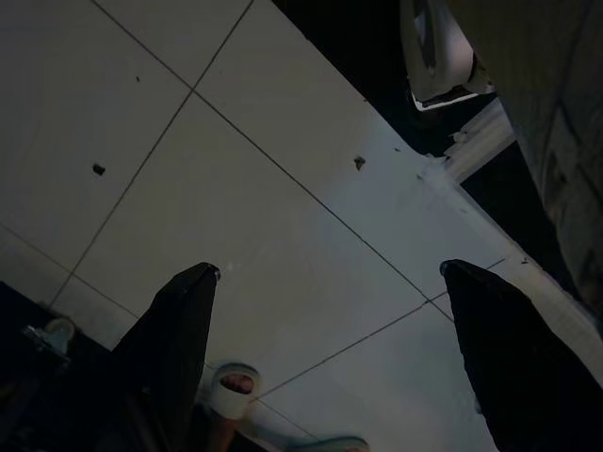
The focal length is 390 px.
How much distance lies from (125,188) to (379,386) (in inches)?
26.38

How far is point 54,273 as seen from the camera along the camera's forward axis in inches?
35.20

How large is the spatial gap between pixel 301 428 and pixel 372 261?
55.4 centimetres

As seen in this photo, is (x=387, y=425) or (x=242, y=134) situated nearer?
(x=242, y=134)

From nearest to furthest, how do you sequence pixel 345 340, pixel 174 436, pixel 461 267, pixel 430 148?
1. pixel 174 436
2. pixel 461 267
3. pixel 430 148
4. pixel 345 340

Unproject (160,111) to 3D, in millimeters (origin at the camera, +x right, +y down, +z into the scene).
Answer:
(-238, -186, 625)

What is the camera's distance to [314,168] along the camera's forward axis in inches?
24.29

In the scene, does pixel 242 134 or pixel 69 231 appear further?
pixel 69 231

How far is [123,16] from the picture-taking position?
561mm

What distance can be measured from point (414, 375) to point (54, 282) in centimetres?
85.8

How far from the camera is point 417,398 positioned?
83.1 centimetres

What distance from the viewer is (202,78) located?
58.0 cm

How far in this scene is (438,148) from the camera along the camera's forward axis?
55.7 cm

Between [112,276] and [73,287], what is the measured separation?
0.134m

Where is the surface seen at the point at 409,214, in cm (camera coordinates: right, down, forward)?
(17.0, -1.8, 62.6)

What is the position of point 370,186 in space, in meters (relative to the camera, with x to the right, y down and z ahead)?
(0.104, -0.061, 0.615)

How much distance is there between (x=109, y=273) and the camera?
84.7cm

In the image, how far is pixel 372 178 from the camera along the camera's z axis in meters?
0.607

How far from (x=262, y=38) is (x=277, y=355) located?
64.3 cm

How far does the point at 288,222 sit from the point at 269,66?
0.857ft

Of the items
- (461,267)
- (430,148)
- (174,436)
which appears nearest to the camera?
(174,436)

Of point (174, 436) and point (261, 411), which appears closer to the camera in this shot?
point (174, 436)

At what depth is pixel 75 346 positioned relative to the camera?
0.907 meters
